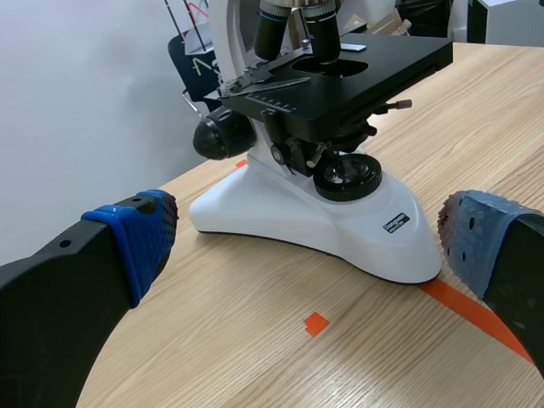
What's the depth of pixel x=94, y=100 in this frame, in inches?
Measured from the camera, pixel x=94, y=100 is 47.9 in away.

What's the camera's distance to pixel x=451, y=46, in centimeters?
Pixel x=451, y=46 is at a depth of 26.2 cm.

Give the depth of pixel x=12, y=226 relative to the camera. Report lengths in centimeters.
Seen from the camera, pixel x=12, y=226 lies at a depth of 115.2 cm.

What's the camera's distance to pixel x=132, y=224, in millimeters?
Seen from the camera, pixel x=132, y=224 lies at a depth of 97 mm.

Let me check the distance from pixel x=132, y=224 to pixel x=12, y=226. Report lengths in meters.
The vector from pixel x=132, y=224 to pixel x=12, y=226 has a length of 1.317 m.

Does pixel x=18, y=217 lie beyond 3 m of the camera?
no

